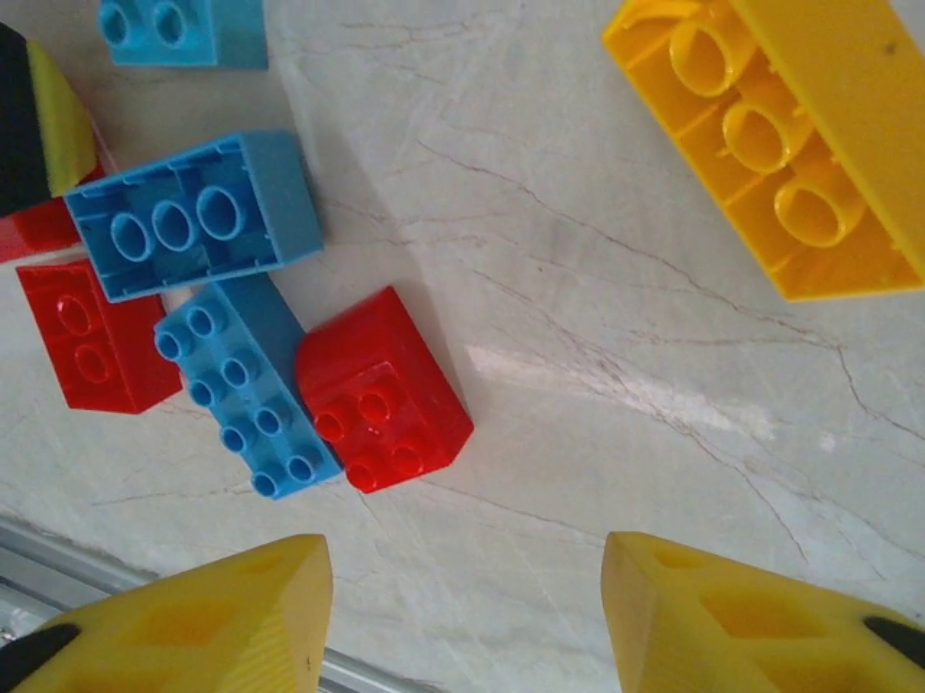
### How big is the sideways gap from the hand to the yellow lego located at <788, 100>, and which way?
2.0 in right

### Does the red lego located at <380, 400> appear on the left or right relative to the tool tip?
left

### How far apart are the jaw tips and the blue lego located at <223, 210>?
4.0 in

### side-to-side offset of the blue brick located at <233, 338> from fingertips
2.5 in left

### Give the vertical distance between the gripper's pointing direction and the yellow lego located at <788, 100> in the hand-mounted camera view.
2.7 in up

